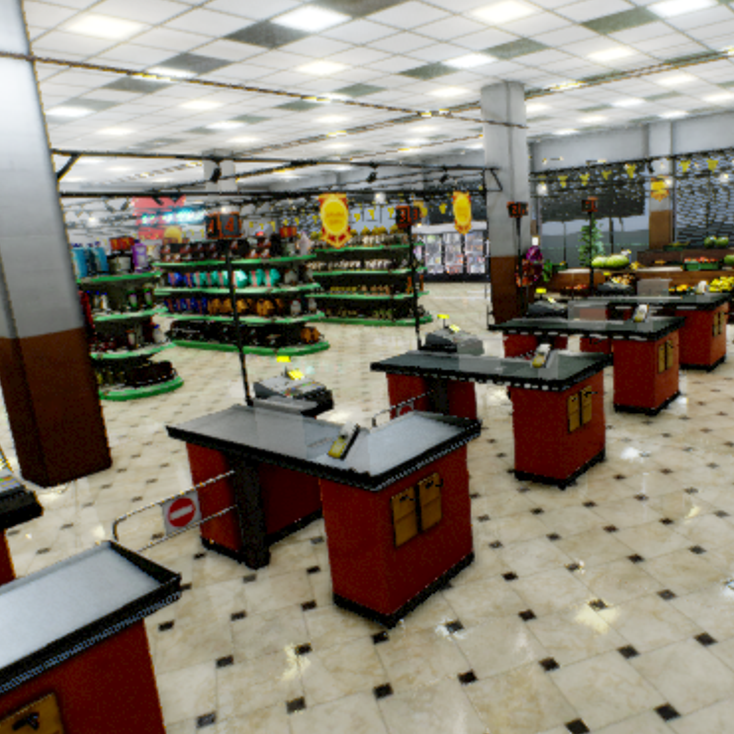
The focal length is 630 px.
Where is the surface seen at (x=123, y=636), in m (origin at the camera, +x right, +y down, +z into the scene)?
(-0.92, 1.04, 2.61)

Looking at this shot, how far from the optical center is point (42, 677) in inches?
94.9

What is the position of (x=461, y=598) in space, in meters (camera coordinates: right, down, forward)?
(0.63, 1.47, 4.00)

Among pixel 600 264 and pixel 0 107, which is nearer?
pixel 0 107

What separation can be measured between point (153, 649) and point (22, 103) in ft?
17.3

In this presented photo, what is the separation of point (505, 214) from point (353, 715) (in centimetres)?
1136

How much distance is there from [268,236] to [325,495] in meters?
10.3

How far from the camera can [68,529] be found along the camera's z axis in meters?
5.87

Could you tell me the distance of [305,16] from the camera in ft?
26.5

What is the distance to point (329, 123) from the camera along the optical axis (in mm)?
16103

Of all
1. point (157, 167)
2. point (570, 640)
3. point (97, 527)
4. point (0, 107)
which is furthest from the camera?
point (157, 167)

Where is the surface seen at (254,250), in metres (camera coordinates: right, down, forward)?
(-2.18, -2.37, 13.17)

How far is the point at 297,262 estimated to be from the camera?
1295 cm

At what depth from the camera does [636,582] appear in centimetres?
389

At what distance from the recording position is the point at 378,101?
13682 millimetres

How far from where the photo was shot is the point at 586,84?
12915mm

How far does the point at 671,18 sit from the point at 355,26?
182 inches

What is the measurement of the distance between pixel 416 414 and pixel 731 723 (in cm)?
264

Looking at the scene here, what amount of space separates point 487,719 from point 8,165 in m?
6.32

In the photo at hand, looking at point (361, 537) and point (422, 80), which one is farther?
point (422, 80)

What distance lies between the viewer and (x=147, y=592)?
264 centimetres

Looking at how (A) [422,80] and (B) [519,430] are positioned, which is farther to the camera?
(A) [422,80]

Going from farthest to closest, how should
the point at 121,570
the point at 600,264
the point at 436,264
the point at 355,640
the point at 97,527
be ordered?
the point at 436,264, the point at 600,264, the point at 97,527, the point at 355,640, the point at 121,570
